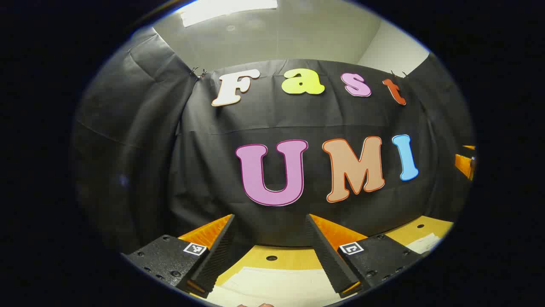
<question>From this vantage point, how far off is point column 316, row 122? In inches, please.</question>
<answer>Approximately 22.8 in.</answer>
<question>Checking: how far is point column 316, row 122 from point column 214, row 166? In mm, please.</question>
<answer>Somewhere around 522 mm.</answer>
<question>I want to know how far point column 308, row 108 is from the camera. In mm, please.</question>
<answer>I'd estimate 602 mm.</answer>
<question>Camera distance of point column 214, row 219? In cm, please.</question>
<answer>It's about 56.8 cm away.</answer>
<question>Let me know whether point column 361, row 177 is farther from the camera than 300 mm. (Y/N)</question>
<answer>Y.</answer>
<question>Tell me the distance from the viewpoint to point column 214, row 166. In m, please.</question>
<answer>Approximately 0.583 m.</answer>
